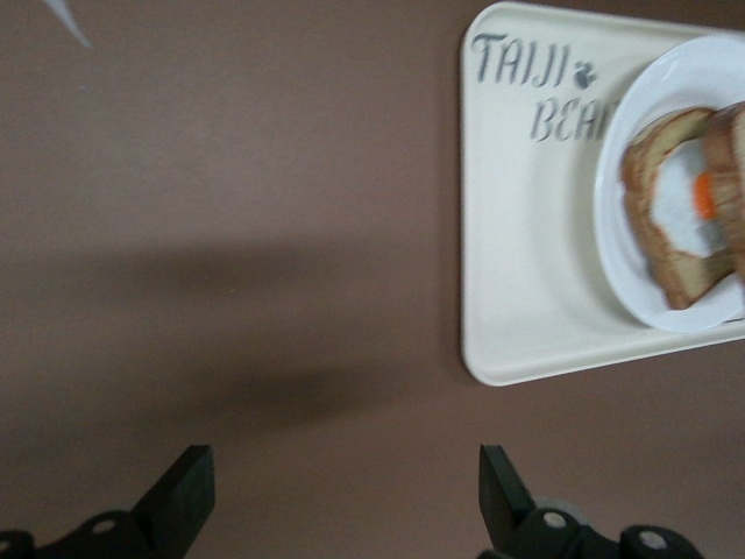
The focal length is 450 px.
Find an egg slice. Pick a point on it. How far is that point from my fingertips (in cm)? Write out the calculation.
Where the fingertips would meet: pixel (348, 455), depth ≈ 16.4 cm
Egg slice: pixel (681, 204), depth ≈ 34.0 cm
Ahead = object depth - fingertip depth = 34.0 - 16.4 = 17.6 cm
Right of the fingertips ≈ 24.2 cm
Down from the fingertips ≈ -12.3 cm
Total distance = √(ahead² + right² + down²) = √(17.6² + 24.2² + (-12.3)²) = 32.4 cm
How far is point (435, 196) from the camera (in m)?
0.31
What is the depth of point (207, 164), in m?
0.26
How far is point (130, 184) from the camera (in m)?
0.24
